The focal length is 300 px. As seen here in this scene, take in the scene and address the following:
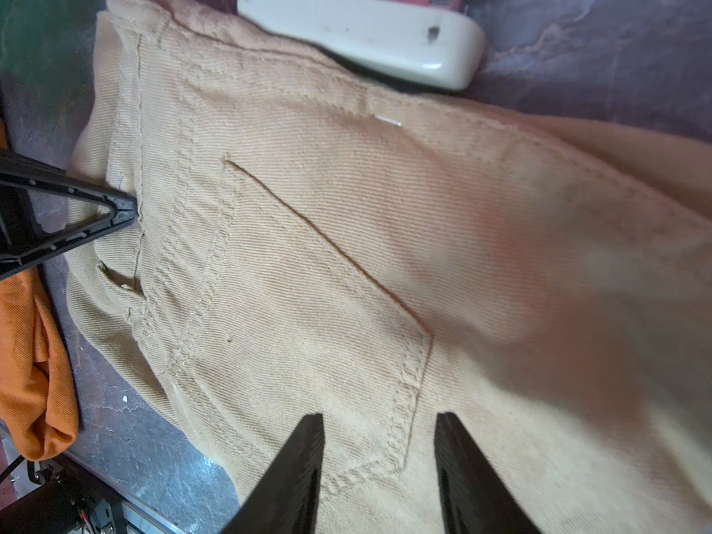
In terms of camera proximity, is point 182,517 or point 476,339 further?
point 182,517

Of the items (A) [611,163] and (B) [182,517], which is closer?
(A) [611,163]

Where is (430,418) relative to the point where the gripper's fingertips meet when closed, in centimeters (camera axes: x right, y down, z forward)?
(2.5, 1.0, 2.9)

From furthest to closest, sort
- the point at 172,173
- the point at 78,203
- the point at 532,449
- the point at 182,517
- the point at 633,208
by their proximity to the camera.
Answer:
1. the point at 182,517
2. the point at 78,203
3. the point at 172,173
4. the point at 532,449
5. the point at 633,208

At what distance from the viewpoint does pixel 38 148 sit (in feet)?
1.073

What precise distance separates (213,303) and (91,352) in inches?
11.11

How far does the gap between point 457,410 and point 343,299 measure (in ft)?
0.206

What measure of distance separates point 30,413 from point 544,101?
53.1cm

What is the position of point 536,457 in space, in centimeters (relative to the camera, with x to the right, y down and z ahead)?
(6.7, 6.6, 10.7)

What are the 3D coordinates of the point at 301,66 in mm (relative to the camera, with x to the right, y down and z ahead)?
(-20, -71, 114)

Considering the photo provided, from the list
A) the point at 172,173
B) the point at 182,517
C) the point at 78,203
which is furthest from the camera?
the point at 182,517

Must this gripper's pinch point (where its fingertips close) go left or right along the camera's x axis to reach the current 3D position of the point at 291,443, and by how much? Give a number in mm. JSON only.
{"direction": "left", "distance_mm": 24}

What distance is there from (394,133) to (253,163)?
0.064 meters

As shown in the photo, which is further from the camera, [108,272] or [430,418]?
[108,272]

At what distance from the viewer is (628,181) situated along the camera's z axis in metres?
0.083

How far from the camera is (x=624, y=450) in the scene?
9.2cm

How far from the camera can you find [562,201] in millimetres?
92

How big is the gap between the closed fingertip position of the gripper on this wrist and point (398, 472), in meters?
0.055

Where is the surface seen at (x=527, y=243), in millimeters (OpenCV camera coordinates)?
(59, -8, 100)

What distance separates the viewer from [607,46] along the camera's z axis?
0.305 ft

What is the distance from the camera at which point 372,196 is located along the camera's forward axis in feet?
0.376

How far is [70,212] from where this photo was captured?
221mm

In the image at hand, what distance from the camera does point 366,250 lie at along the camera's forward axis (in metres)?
0.121

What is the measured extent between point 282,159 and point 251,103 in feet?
0.084

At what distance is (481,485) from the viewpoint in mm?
64

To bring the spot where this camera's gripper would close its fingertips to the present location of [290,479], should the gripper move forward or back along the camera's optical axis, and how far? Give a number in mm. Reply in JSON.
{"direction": "back", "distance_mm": 25}

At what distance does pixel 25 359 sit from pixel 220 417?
1.018ft
